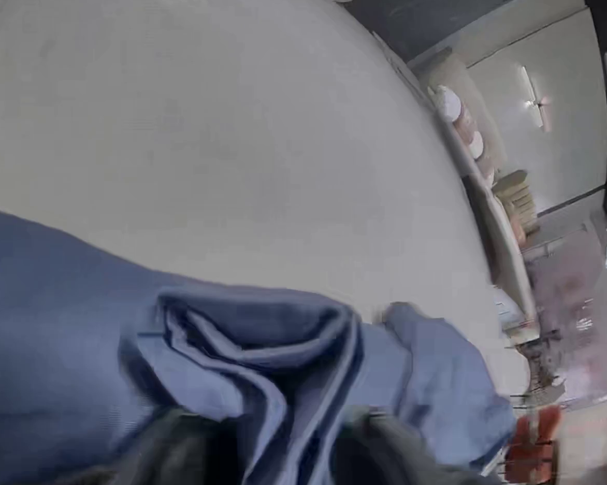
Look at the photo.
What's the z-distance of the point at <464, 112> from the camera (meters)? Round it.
2.49 m

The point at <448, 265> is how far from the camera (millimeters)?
401 mm

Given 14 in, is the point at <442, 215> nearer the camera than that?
no

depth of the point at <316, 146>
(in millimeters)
236 mm

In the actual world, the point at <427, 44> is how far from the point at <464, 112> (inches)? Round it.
30 in

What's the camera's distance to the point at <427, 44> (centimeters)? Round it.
235 cm

